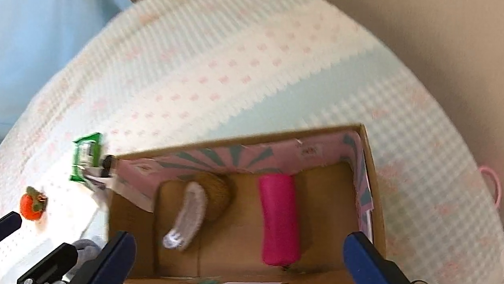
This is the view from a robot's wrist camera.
Q: How long is the pink roll please? Use cm. No need to be exact. Digits only.
A: 10
Q: Which is farther from the spot the photo was taken from, the pink roll or the cardboard box?
A: pink roll
